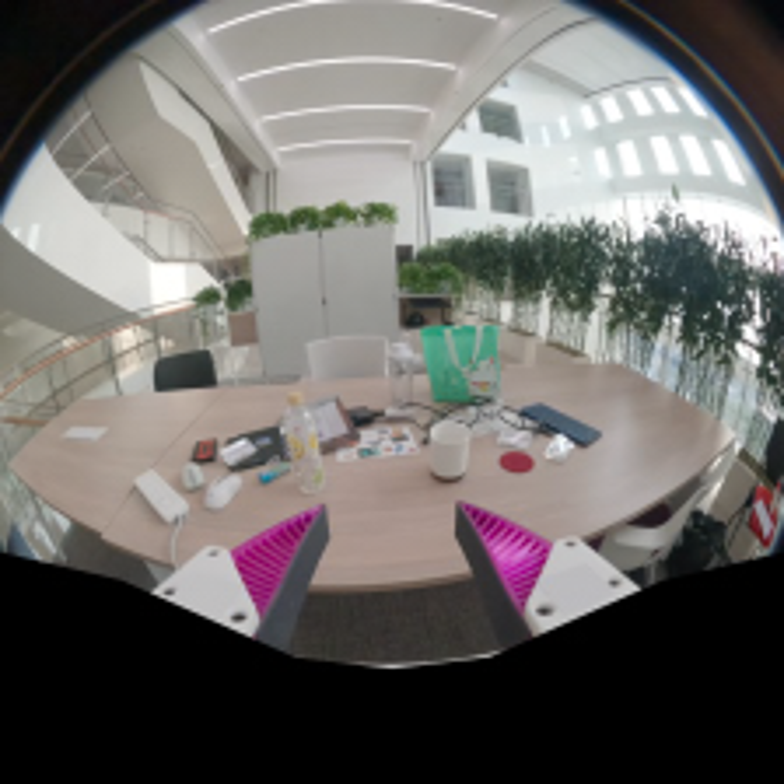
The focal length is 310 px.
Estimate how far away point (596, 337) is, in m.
2.72
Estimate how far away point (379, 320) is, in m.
3.28
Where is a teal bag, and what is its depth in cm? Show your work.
Pixel: (463, 365)
Opposite edges: (428, 364), (498, 364)
Size in pixels = 498 - 428 = 70 px
Real size ≈ 23.6 cm
Depth = focal length * real size / size in pixels = 310 * 23.6 / 70 = 104.5 cm
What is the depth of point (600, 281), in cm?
242.4
